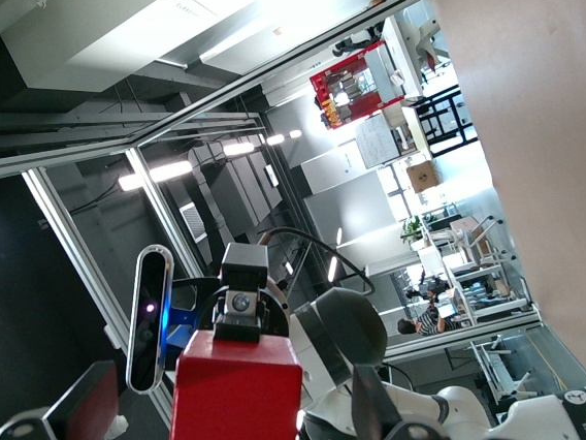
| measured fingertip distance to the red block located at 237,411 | 1.5 cm. |
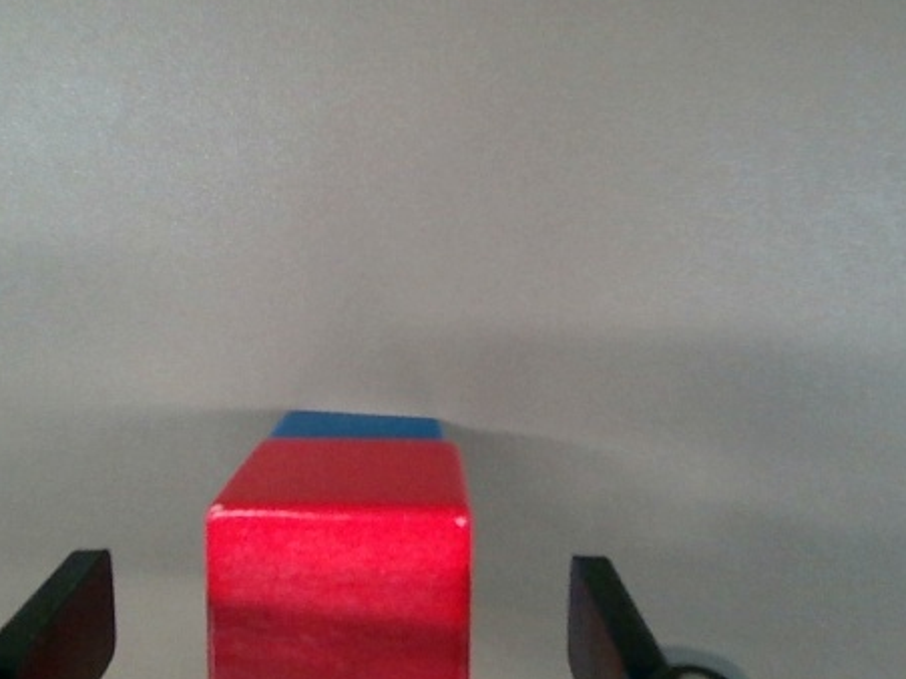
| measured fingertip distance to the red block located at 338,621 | 1.9 cm. |
